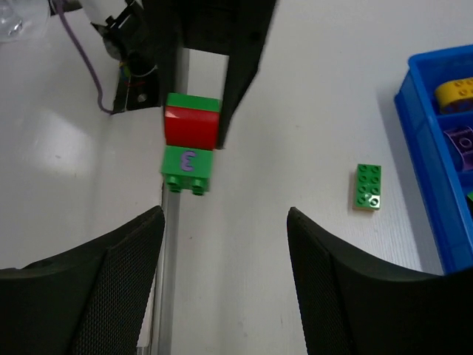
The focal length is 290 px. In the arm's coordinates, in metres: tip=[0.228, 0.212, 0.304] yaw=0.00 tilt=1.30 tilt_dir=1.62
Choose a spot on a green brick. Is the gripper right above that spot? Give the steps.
Green brick: pixel (368, 174)
Where the gripper would land: (271, 274)
Offset right in the image ~ 0.145 m
Offset up in the image ~ 0.130 m
Image right, in the arm's axes = (cos(yaw), sin(yaw)) = (cos(0.00), sin(0.00)) = (1.000, 0.000)
Image up, in the arm's axes = (-sin(yaw), cos(yaw)) = (0.000, 1.000)
Move = offset right * image right + offset up * image up = 0.145 * (1.000, 0.000) + 0.130 * (0.000, 1.000) = (0.145, 0.130) m
New position = tip + move = (0.228, 0.212) + (0.145, 0.130) = (0.373, 0.342) m
Distance to move = sqrt(0.145**2 + 0.130**2) = 0.195 m
Lined up (within 0.02 m)? 0.195 >= 0.02, so no
